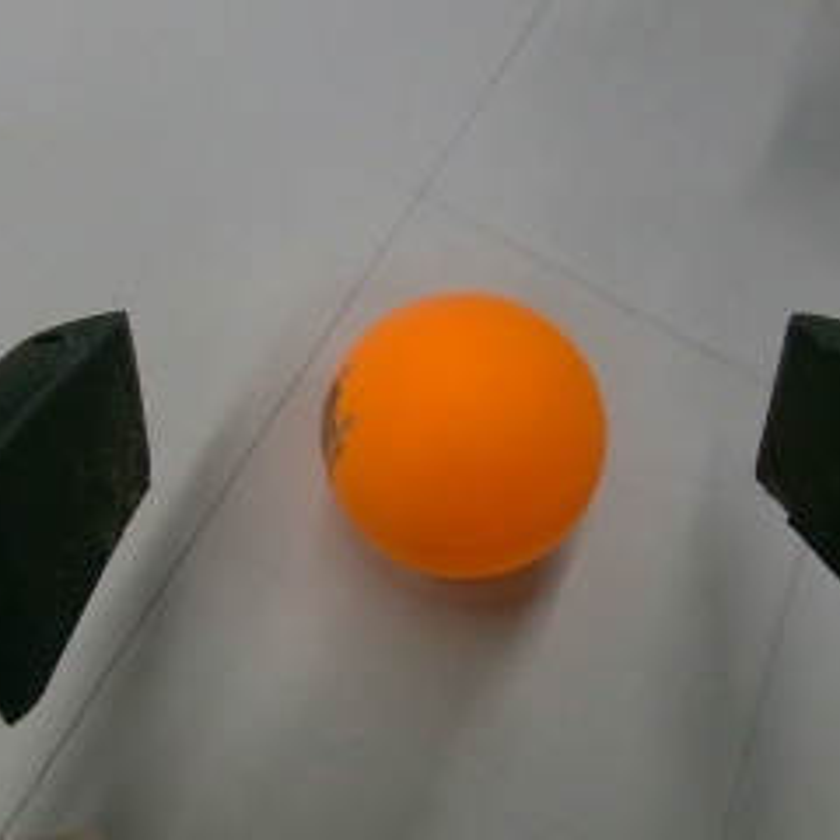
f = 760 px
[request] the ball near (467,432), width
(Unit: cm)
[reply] 3.7 cm
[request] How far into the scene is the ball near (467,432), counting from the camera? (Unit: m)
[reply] 0.091 m
